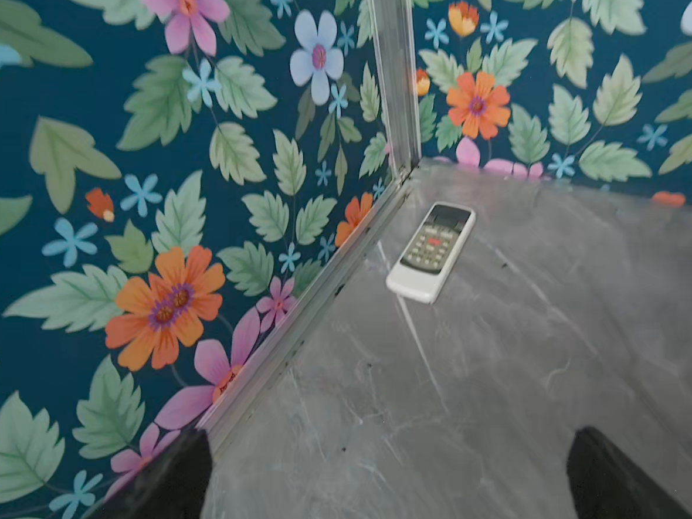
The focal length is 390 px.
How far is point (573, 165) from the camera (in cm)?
50.4
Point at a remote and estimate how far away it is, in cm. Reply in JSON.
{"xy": [417, 277], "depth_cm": 39.2}
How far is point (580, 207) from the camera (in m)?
0.458
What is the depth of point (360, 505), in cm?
27.0
